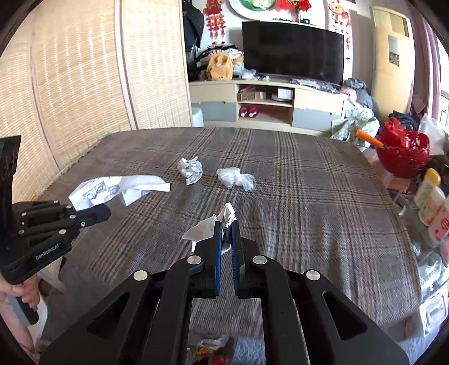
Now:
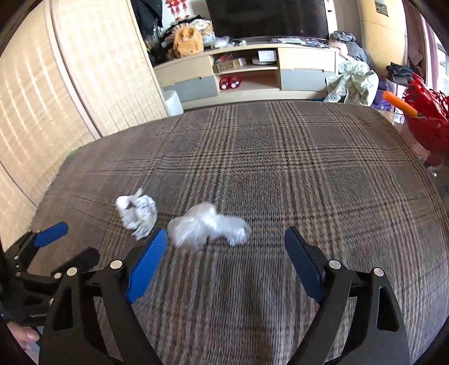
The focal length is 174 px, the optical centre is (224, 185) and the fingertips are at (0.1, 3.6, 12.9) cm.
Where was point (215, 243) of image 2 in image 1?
[236, 189]
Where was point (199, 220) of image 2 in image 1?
[232, 171]
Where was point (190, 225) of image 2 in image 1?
[227, 174]
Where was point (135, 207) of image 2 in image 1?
[191, 166]
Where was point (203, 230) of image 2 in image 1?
[233, 177]
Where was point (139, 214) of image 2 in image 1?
[193, 169]
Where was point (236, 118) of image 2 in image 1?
[253, 136]
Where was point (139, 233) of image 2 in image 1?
[190, 180]
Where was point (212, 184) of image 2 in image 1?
[236, 166]
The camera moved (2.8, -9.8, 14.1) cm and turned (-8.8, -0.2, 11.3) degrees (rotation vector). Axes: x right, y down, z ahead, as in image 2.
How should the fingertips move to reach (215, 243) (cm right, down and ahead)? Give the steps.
In image 1: (236, 189)
Lens distortion: small
With the camera's turn undone = (236, 189) rotated by (8.8, 0.2, -11.3) degrees = (235, 160)
Disparity in y = 160 − 243 = -83 px
Pixels from centre = 160 − 185 = -25 px
Depth = (focal length × move down − pixels from centre × move ahead) ÷ disparity = (174 × (-9.8) − (-25) × 14.1) ÷ (-83) = (-1705.2 − (-352.5)) ÷ (-83) = -1352.7 ÷ (-83) = 16.3 cm
Right of the camera ≈ -0.9 cm
Down from the camera ≈ 5.7 cm
Offset = (right, down, depth) − fingertips = (-0.9, 5.7, 16.3) − (0.1, 3.6, 12.9) = (-1.0, 2.1, 3.4) cm
Between the fingers? no
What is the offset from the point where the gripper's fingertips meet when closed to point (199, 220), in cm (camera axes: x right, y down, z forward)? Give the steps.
In image 1: (232, 171)
Lens distortion: small
With the camera's turn undone = (232, 171) rotated by (8.8, 0.2, -11.3) degrees = (227, 142)
Disparity in y = 142 − 220 = -78 px
Pixels from centre = 142 − 185 = -43 px
Depth = (focal length × move down − pixels from centre × move ahead) ÷ disparity = (174 × (-9.8) − (-43) × 14.1) ÷ (-78) = (-1705.2 − (-606.3)) ÷ (-78) = -1098.9 ÷ (-78) = 14.1 cm
Right of the camera ≈ -2.0 cm
Down from the camera ≈ 3.0 cm
Offset = (right, down, depth) − fingertips = (-2.0, 3.0, 14.1) − (0.1, 3.6, 12.9) = (-2.1, -0.6, 1.2) cm
Between the fingers? maybe
